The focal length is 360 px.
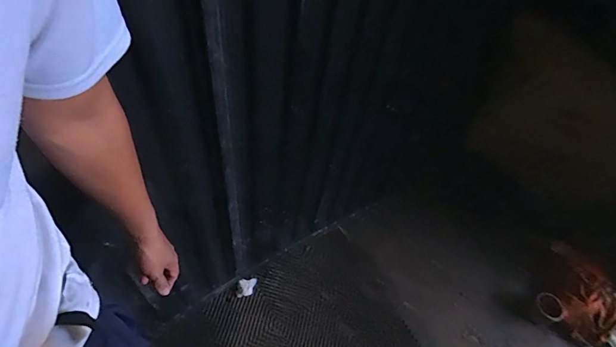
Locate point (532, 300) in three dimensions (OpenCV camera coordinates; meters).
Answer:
(0.822, 0.465, 1.304)

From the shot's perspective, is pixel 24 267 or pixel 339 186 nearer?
pixel 24 267

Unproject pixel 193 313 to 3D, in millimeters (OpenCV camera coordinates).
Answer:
(-395, 486, 1237)

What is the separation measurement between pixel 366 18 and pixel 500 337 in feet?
3.898

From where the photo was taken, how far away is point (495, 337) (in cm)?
126.3

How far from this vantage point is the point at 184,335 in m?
1.201

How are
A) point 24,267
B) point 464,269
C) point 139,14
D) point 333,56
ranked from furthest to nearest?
point 464,269 → point 333,56 → point 139,14 → point 24,267

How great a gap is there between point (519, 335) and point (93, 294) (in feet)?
4.515

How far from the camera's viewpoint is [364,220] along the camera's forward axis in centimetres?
145.8

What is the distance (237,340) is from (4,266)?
105.6cm

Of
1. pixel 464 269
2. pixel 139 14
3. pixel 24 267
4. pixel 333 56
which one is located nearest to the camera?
pixel 24 267

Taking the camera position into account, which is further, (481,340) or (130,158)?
(481,340)

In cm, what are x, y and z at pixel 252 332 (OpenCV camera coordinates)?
(-19.2, 54.8, 123.2)

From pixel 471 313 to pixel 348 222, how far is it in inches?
21.88

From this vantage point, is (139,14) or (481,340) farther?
(481,340)

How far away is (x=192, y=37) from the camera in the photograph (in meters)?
0.504

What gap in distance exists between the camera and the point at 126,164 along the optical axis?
1.483 feet

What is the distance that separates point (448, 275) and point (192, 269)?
3.136 feet

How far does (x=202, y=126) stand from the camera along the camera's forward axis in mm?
649

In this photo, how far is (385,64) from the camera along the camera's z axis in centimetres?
75.5

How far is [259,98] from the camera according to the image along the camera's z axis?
26.46 inches

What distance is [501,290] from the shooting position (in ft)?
4.402

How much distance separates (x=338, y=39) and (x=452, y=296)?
104.6 centimetres
